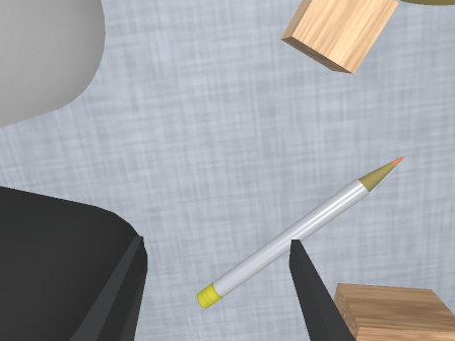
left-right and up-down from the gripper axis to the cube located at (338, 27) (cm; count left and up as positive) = -3.6, +7.2
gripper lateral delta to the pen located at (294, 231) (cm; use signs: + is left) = -3.1
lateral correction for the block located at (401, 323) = right
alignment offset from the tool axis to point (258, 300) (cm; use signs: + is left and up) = -1.8, -4.4
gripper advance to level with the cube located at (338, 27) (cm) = 0.7
